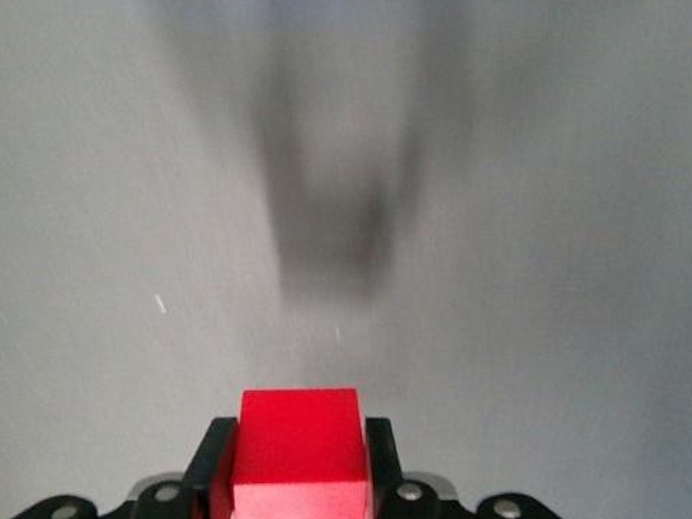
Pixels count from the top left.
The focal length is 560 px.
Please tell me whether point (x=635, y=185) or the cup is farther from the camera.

I don't see the cup anywhere in the frame.

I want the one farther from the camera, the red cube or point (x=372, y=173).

point (x=372, y=173)

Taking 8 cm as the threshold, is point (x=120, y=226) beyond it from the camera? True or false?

true

